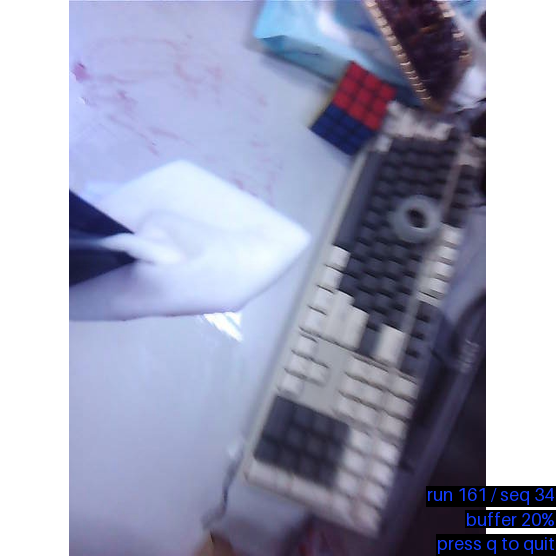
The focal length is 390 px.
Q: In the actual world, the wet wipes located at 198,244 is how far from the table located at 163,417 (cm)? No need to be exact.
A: 33
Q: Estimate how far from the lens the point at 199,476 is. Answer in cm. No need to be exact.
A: 39
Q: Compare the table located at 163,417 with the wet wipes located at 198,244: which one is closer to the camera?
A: wet wipes
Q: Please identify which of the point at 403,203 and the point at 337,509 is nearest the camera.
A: point at 337,509
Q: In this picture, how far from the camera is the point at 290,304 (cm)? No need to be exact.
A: 43
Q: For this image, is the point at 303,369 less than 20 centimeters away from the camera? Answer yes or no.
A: No
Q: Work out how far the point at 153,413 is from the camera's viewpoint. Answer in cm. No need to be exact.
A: 38
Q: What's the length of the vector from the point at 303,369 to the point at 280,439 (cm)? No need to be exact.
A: 7
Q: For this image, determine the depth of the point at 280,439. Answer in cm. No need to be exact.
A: 37
